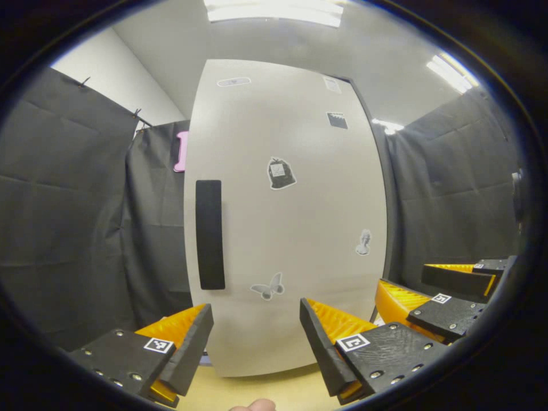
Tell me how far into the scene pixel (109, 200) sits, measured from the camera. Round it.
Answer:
From where the picture was taken, pixel (109, 200) is about 74 cm away.
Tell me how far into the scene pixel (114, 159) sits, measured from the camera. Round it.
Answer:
From where the picture was taken, pixel (114, 159) is about 80 cm away.
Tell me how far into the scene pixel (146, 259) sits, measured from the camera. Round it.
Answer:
From where the picture was taken, pixel (146, 259) is about 81 cm away.
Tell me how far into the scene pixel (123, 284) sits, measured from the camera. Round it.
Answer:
From where the picture was taken, pixel (123, 284) is about 69 cm away.
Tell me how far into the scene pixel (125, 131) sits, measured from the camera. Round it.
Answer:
From where the picture was taken, pixel (125, 131) is about 90 cm away.
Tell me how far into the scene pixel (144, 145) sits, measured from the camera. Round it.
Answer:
From where the picture was taken, pixel (144, 145) is about 99 cm away.
